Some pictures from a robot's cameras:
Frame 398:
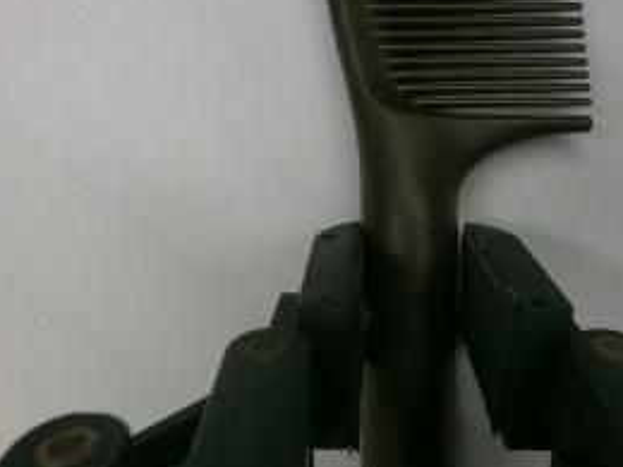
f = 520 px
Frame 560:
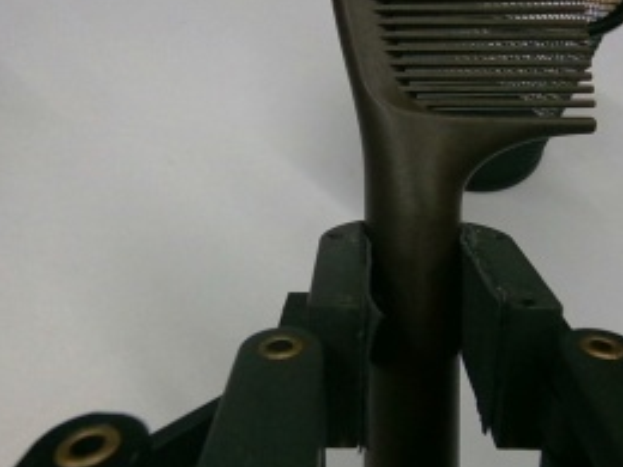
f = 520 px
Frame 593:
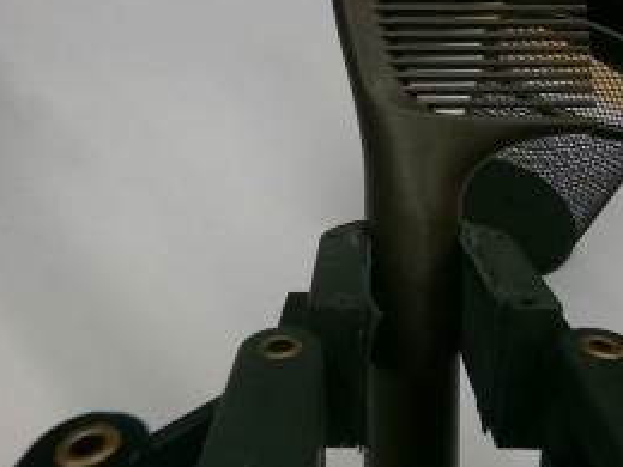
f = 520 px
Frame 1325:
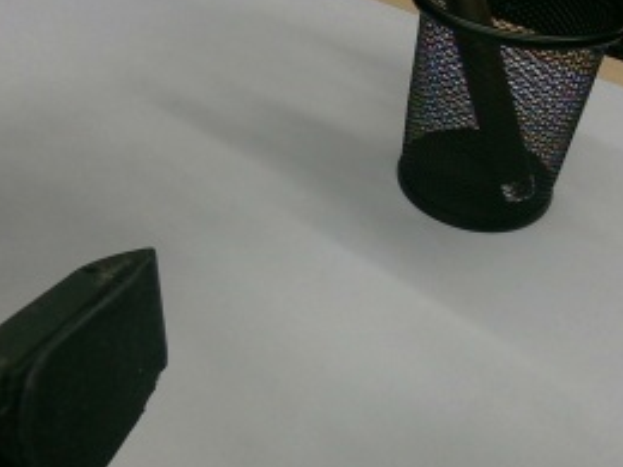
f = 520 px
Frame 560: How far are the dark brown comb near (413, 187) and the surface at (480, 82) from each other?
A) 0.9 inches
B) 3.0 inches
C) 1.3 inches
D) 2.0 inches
A
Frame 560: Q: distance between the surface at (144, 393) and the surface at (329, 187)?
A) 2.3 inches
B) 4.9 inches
B
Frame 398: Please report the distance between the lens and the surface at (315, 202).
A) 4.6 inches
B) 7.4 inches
A
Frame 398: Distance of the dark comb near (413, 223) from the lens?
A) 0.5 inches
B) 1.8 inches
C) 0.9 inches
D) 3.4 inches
D
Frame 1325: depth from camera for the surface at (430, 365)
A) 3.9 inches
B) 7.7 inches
B
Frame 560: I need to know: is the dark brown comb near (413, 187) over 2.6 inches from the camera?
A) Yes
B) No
A
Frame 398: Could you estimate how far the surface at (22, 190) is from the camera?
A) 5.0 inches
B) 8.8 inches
A
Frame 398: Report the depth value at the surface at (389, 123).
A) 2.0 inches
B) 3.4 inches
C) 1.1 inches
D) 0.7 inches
B
